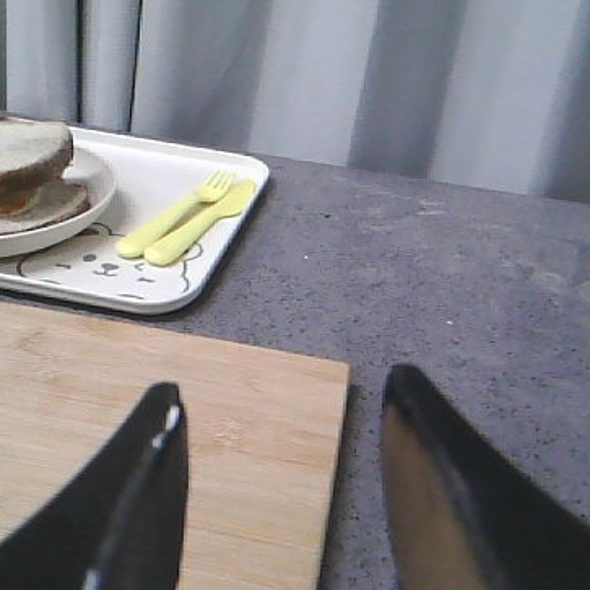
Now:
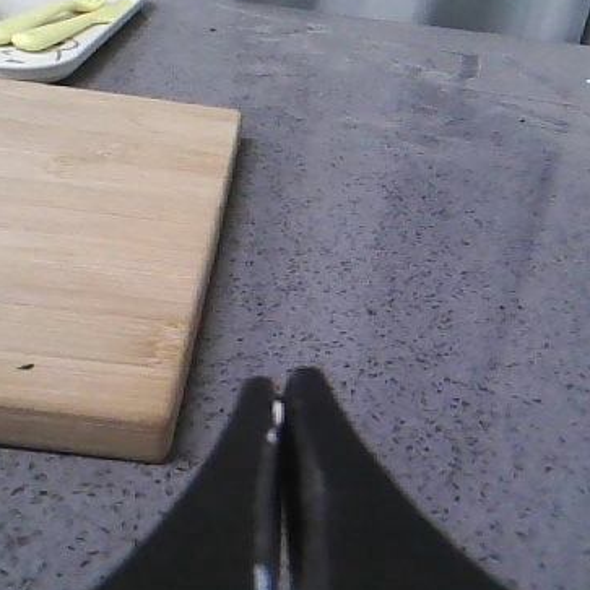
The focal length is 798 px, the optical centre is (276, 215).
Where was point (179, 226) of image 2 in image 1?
[287, 552]
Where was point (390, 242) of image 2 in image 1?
hidden
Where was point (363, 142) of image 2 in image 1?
[469, 389]
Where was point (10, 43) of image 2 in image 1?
[142, 255]
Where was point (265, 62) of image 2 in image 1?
[377, 264]
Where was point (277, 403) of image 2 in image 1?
on the gripper
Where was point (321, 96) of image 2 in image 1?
[429, 316]
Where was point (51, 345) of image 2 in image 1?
out of view
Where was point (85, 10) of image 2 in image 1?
[210, 200]
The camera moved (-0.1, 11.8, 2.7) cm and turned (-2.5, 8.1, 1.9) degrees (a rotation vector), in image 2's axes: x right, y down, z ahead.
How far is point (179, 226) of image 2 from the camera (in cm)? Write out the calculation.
In image 1: (287, 552)
Lens distortion: small
Without the rotation = (287, 552) rotated by (2.5, -8.1, -1.9) degrees = (185, 515)
Disparity in y = 515 - 226 = 289 px
Pixels from centre = 515 - 215 = 300 px
Depth = (focal length * move down - pixels from centre * move ahead) / disparity = (798 * 11.8 - 300 * 2.7) / 289 = (9416.4 - 810) / 289 = 8606.4 / 289 = 29.8 cm
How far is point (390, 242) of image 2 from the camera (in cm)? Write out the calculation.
In image 1: hidden, so can't triangulate
Depth ≈ 34.4 cm
